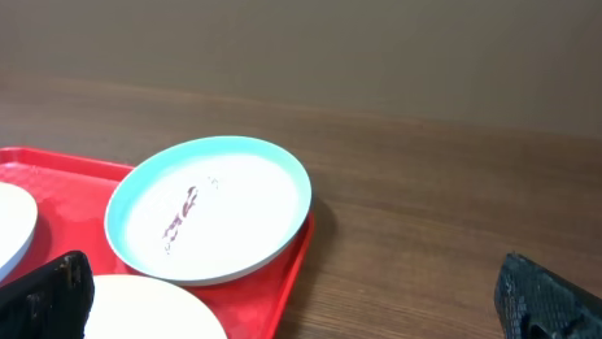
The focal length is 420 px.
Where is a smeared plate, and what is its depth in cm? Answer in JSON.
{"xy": [208, 211], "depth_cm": 39.7}
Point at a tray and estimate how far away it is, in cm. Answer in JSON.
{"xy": [72, 182], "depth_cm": 45.4}
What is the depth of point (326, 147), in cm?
53.4
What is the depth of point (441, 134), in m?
0.564
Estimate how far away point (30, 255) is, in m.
0.358
